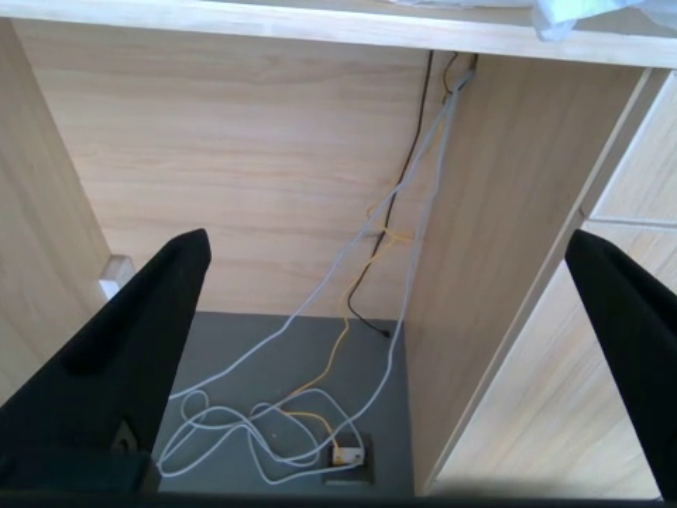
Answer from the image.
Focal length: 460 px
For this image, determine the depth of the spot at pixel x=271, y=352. 1216 mm
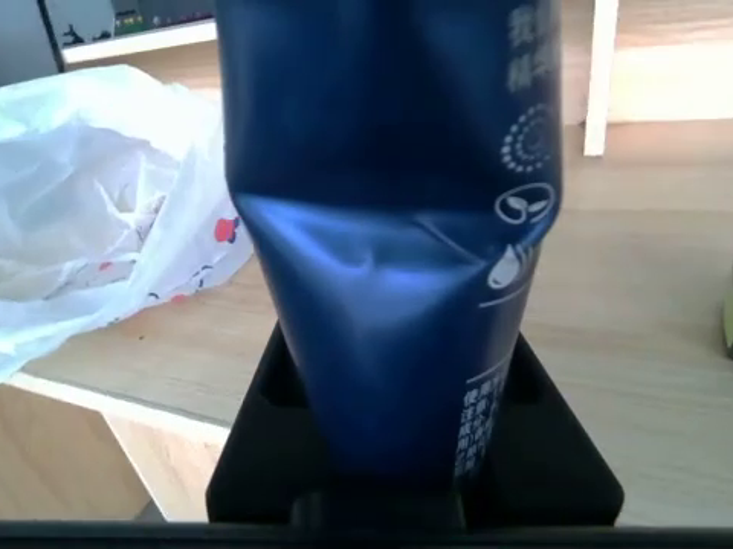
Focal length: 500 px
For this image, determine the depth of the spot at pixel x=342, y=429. 65 mm
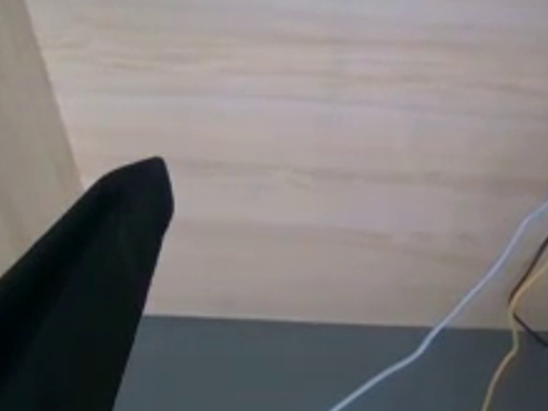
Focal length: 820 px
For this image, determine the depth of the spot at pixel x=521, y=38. 872 mm
